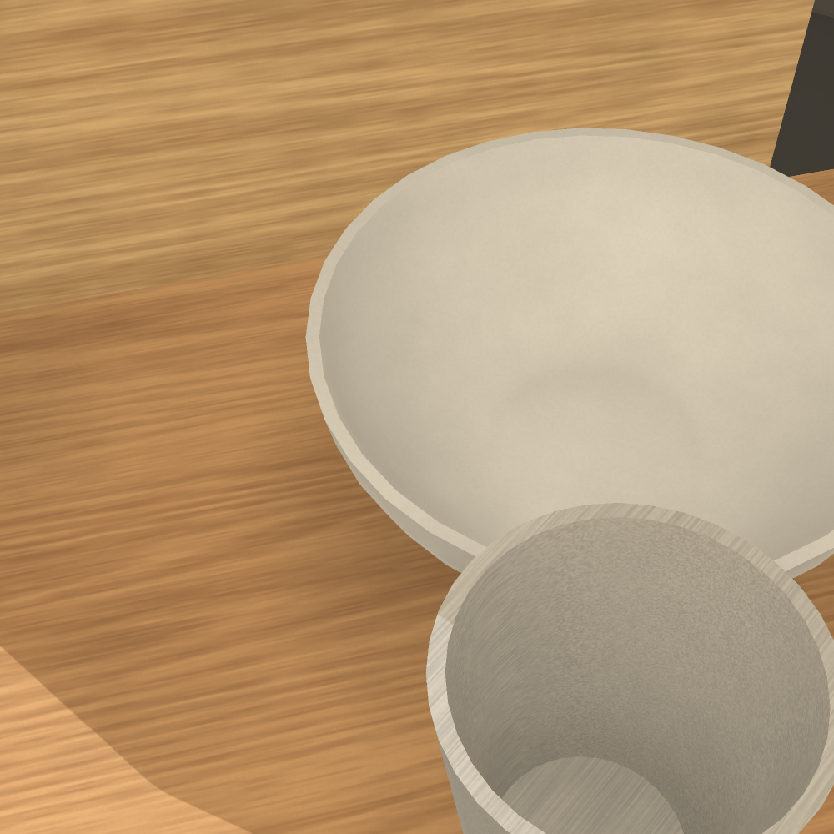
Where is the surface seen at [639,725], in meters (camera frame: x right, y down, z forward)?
(0.045, 0.062, 0.263)

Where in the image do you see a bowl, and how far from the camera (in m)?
(585, 342), 0.349 m

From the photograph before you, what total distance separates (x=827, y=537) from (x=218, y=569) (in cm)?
13.9

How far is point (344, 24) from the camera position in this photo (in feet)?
2.260

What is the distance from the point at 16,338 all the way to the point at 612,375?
0.161 m

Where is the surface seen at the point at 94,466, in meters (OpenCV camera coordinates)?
(-0.081, 0.012, 0.329)

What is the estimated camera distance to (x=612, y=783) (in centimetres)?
27.2

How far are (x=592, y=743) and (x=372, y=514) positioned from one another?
0.080m

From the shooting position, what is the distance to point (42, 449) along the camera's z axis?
33.2 cm

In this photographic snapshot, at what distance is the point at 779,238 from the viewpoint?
1.082ft

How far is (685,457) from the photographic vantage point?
12.82 inches

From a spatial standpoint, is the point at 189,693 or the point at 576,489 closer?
the point at 189,693

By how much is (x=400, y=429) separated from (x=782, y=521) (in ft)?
0.303

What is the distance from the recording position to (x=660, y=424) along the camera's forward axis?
332 mm

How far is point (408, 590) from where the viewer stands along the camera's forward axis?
1.004 ft

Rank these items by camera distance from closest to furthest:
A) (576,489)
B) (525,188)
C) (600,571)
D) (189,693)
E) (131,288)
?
(600,571)
(189,693)
(576,489)
(525,188)
(131,288)

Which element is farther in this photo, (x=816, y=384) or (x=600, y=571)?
(x=816, y=384)

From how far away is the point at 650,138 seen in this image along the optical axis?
1.095ft
